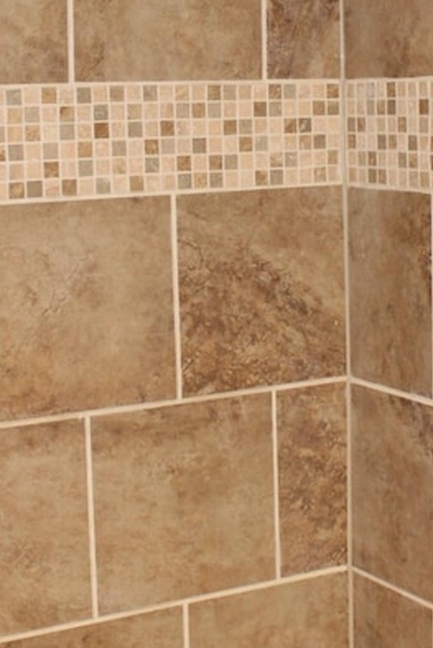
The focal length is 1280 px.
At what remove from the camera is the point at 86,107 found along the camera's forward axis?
1.65 metres

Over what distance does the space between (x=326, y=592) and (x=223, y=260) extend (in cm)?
53

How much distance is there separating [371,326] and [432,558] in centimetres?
33

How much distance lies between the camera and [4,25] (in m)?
1.59

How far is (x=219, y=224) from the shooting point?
1.76 metres

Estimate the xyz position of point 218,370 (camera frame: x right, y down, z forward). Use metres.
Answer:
(0.00, 0.06, 1.79)

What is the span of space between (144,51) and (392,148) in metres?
0.37

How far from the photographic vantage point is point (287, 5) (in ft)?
5.81

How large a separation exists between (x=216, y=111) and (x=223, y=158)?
2.6 inches

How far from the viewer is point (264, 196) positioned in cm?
179

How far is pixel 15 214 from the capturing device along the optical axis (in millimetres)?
1630

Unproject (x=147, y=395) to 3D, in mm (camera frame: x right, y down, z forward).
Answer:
(-94, 96, 1748)

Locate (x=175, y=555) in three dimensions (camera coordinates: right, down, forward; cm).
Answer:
(-6, 32, 180)

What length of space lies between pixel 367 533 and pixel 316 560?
87mm

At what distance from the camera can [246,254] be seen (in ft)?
5.87

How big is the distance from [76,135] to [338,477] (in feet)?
2.13

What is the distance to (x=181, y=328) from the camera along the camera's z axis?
175 centimetres

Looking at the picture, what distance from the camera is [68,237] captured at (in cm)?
167
